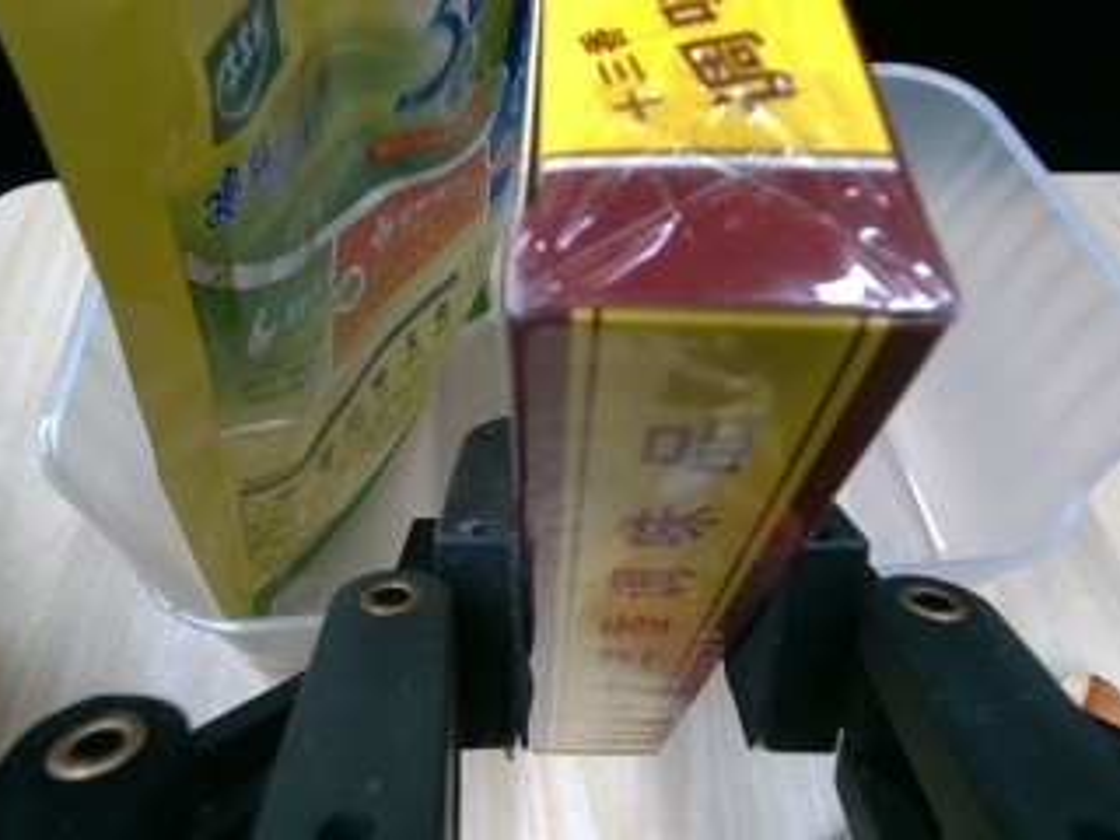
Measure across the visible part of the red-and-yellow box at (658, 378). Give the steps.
Physical size ≈ 2.4 cm
Edges: (512, 378), (911, 378)
Apparent size = 911 - 512 = 399 px
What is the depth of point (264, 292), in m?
0.106
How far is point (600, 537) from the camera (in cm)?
6.3
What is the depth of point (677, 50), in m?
0.053
